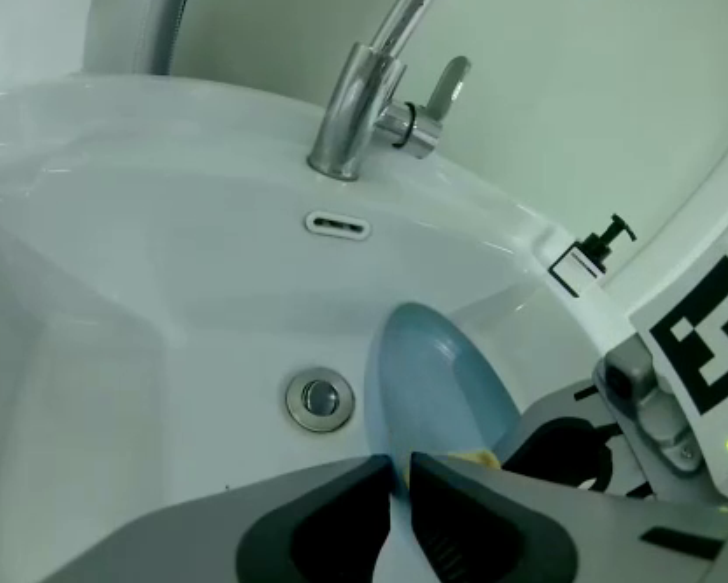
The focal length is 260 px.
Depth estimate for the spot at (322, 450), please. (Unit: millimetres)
199 millimetres
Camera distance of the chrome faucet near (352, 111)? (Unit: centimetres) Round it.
19 centimetres
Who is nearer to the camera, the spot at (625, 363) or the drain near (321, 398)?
The spot at (625, 363)
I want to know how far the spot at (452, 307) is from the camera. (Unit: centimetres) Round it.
30 centimetres
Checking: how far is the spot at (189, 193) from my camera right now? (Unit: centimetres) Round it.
17 centimetres
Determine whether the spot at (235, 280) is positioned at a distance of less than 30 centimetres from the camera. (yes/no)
Yes
